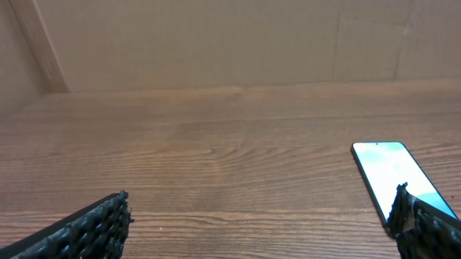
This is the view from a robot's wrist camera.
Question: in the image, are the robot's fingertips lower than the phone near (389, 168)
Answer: Yes.

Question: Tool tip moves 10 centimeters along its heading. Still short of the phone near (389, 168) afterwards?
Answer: yes

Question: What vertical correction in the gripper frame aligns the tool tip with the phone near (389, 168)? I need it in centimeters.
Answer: The up/down move of the end effector in its own frame that lines it up with the phone near (389, 168) is 13.5 centimeters down.

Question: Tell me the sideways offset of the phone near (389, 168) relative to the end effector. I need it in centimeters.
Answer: 18.0 centimeters right to line up with the phone near (389, 168).

